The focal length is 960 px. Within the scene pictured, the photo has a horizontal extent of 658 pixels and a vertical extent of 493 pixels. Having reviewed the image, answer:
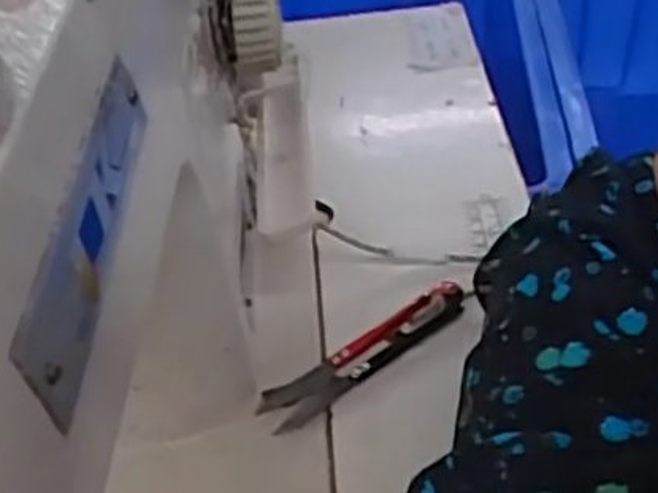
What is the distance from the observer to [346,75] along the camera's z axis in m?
0.64

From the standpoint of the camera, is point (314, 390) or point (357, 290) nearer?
point (314, 390)

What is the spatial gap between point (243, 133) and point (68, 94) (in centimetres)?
21.6

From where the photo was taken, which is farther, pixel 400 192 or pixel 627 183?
pixel 400 192

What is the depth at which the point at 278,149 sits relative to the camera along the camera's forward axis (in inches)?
16.73

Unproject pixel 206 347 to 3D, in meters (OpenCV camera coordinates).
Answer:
(-0.047, 0.039, 0.373)

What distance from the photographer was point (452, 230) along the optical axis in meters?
0.48

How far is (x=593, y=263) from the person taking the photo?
0.34m

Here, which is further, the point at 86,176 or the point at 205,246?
the point at 205,246

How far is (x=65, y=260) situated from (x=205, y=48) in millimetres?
197

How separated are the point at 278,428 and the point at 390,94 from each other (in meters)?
0.33

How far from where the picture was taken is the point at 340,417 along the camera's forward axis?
39.9 centimetres

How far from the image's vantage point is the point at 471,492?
29.8 cm

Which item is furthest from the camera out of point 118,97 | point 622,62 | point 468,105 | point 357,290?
point 622,62

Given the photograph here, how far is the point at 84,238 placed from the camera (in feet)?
0.67

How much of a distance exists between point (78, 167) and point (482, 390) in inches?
7.21

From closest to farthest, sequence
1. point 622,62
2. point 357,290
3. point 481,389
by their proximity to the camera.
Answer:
point 481,389, point 357,290, point 622,62

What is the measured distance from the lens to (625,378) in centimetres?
31.1

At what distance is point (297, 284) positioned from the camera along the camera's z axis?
1.531ft

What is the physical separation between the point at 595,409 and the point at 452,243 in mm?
178

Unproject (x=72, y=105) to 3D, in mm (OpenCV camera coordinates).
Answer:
(-57, -31, 213)

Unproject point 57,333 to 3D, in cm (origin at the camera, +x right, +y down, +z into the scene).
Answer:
(-5.2, 1.7, 18.5)

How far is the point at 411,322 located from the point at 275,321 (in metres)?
0.08
